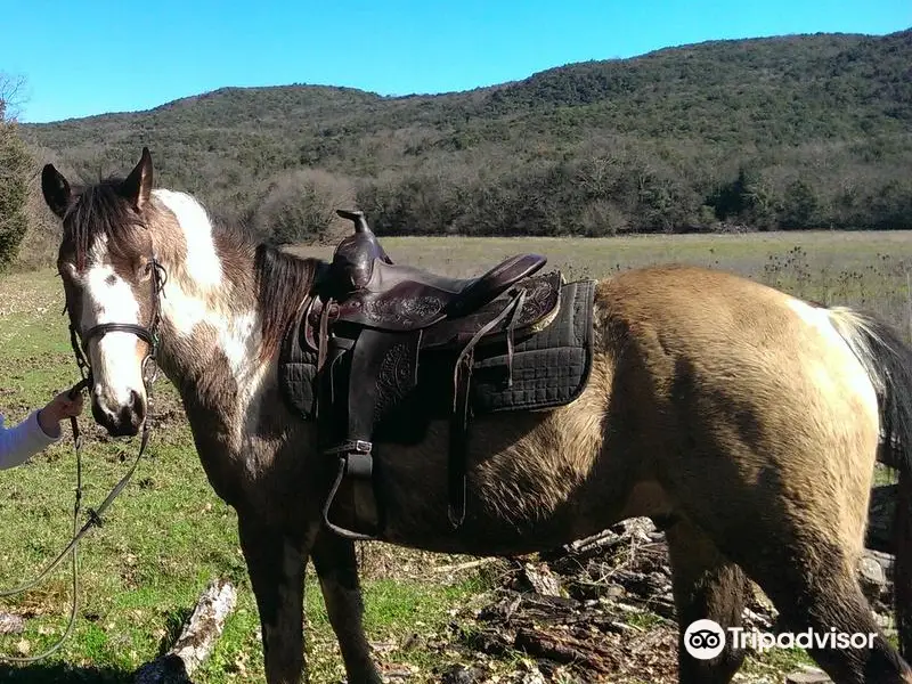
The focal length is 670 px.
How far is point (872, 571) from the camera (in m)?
3.819
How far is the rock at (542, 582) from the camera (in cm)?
418.0
